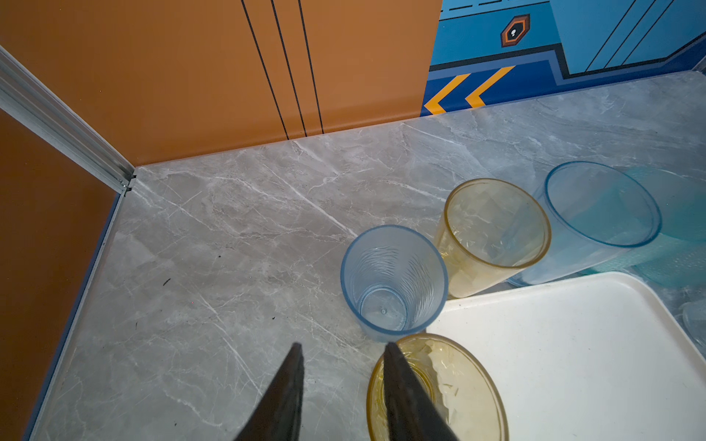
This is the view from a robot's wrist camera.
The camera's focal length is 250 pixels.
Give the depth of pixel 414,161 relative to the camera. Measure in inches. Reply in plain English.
Pixel 414,161 lies at roughly 16.9 inches from the camera.

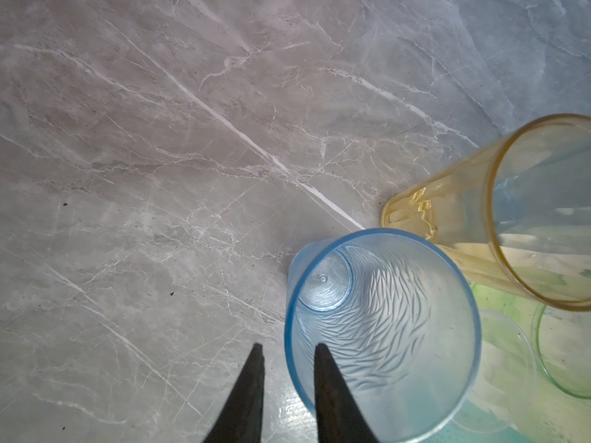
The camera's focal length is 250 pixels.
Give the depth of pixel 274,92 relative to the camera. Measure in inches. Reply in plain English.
Pixel 274,92 lies at roughly 9.8 inches from the camera.

